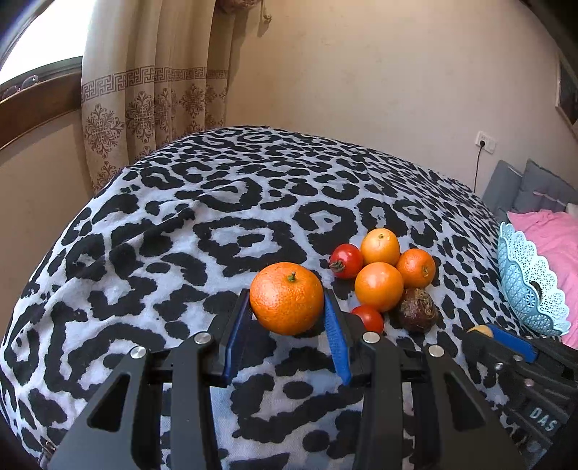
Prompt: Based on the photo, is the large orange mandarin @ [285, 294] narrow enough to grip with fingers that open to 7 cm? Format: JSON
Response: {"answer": true}

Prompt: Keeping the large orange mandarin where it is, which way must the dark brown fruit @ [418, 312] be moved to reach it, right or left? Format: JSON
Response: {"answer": "left"}

